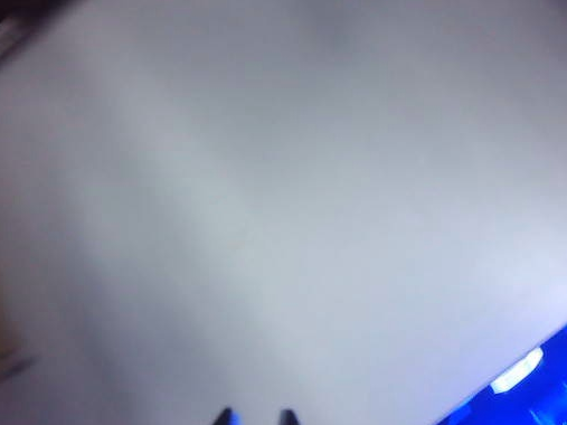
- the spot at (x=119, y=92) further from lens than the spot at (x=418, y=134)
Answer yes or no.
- Yes
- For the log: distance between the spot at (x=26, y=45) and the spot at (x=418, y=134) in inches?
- 11in
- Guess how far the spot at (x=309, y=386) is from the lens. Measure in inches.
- 12in
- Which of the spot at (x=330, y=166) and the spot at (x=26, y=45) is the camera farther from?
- The spot at (x=26, y=45)
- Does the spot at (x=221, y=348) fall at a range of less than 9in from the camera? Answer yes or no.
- No
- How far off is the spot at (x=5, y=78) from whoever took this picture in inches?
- 14in
